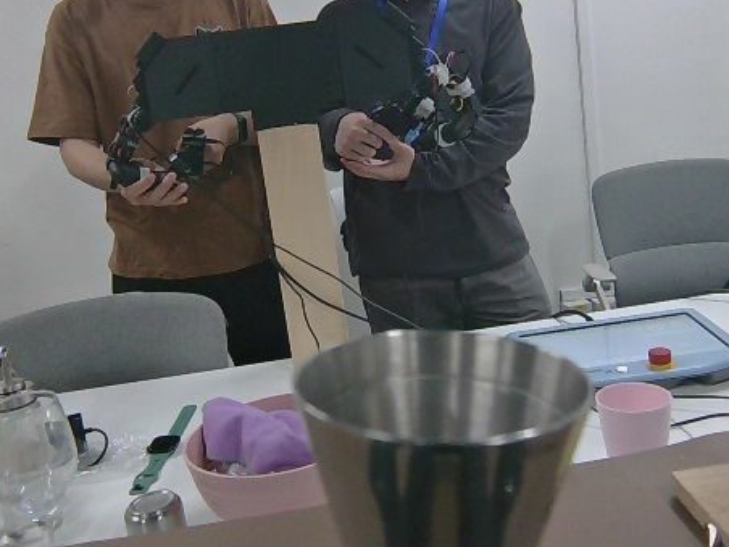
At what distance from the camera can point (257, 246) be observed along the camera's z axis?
1.61 meters

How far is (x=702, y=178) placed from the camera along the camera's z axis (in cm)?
214.2

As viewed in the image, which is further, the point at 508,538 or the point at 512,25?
the point at 512,25

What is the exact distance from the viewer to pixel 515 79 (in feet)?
4.83

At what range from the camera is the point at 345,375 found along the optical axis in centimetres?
21.4

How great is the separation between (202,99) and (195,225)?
0.48 meters

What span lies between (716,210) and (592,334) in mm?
1265

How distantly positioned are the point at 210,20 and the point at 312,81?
58.0cm

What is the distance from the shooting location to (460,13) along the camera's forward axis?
1.48m

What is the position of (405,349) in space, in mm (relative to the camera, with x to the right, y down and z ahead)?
(12, 22, 219)

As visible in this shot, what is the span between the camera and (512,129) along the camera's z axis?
57.51 inches

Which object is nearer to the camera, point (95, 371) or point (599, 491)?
point (599, 491)

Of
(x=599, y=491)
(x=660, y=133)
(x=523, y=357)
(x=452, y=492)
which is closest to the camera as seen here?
(x=452, y=492)

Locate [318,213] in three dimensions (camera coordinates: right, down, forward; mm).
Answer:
(-72, -94, 1173)

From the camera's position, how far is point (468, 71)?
4.819ft

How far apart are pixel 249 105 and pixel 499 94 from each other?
56.9 centimetres

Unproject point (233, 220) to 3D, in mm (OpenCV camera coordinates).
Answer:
(-276, -112, 1577)

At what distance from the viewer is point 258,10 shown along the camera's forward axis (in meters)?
1.63

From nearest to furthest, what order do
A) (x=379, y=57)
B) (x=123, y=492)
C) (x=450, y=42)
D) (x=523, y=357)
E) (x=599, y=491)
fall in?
(x=523, y=357), (x=599, y=491), (x=123, y=492), (x=379, y=57), (x=450, y=42)

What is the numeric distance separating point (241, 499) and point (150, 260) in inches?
38.67

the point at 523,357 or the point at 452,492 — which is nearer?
the point at 452,492

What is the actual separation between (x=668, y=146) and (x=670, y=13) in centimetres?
44.0

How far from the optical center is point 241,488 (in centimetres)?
69.0
